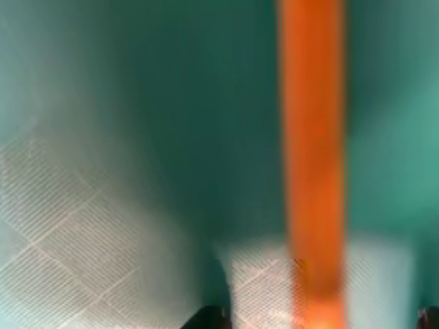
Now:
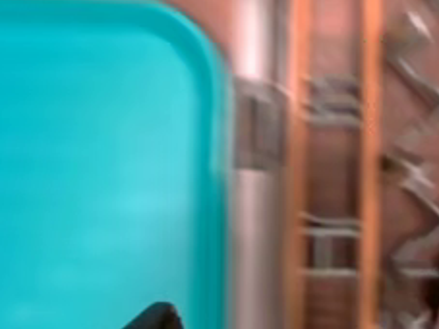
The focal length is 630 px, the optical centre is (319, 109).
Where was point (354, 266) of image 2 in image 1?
out of view
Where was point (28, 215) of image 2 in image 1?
out of view
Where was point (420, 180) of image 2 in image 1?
out of view
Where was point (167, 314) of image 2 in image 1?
on the gripper
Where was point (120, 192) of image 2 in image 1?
out of view
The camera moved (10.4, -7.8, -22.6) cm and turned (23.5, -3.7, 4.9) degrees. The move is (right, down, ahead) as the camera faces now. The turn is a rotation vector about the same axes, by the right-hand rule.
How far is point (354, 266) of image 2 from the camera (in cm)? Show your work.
Same point in image 1: out of view, so can't triangulate
Estimated depth ≈ 29.5 cm
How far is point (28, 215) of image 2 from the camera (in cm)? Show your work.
Same point in image 1: out of view, so can't triangulate
Estimated depth ≈ 30.1 cm
